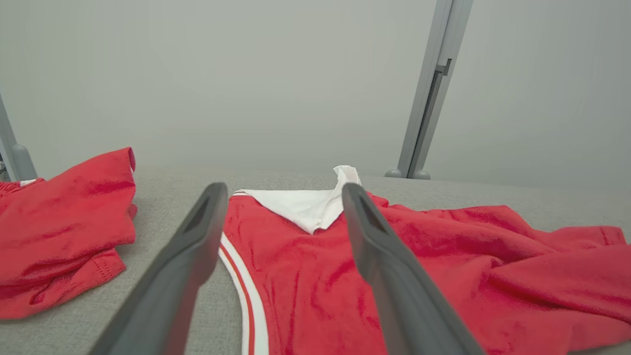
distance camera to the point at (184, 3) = 569 mm
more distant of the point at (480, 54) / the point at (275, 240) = the point at (480, 54)
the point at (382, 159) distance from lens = 743 mm
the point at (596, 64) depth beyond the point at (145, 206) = 314 mm
